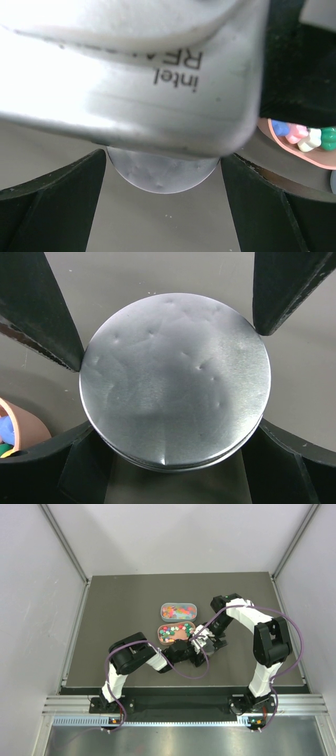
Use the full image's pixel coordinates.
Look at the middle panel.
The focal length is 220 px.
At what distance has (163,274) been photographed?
0.203 metres

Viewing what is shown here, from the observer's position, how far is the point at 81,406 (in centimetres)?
15.6

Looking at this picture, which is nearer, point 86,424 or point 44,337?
point 44,337

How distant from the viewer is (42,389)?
163mm

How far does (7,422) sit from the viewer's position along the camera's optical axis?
0.129m

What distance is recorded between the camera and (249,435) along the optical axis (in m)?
0.082

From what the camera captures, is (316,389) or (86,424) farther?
(316,389)

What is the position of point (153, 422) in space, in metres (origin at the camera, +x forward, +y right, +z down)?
(0.083, -0.005, 0.017)

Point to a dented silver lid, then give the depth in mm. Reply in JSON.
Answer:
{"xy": [173, 378], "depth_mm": 89}

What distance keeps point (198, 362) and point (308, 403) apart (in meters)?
0.105

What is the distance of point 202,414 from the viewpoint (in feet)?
0.272

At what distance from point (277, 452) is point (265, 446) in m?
0.012

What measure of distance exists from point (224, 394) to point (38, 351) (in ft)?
0.233

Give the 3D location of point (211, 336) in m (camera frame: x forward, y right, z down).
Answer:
(0.096, 0.019, -0.018)

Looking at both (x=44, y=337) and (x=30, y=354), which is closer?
(x=44, y=337)

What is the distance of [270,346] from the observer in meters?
0.168

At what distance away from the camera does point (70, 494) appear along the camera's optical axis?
77 mm
